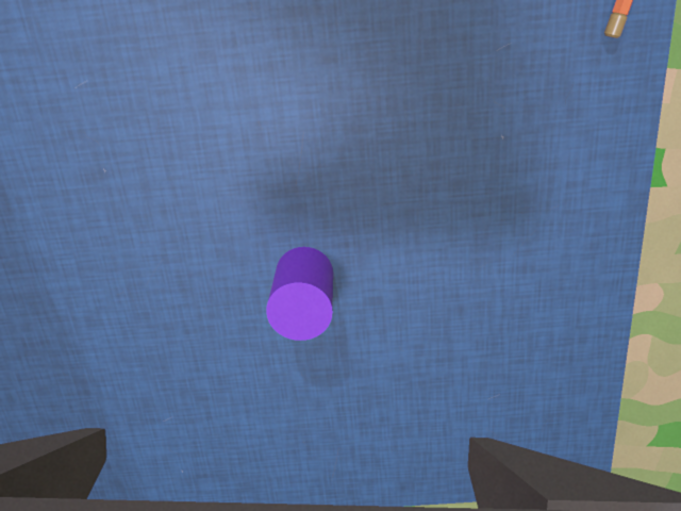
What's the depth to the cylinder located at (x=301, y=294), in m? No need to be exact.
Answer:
It's roughly 0.28 m from the lens.
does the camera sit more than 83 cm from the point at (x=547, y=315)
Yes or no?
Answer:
No
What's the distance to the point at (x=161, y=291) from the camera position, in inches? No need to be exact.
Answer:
13 in, roughly.
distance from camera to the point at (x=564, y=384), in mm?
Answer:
Depth: 354 mm.
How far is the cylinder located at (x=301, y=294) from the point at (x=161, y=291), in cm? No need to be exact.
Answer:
approx 10 cm
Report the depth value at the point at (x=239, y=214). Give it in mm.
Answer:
It's 309 mm away.
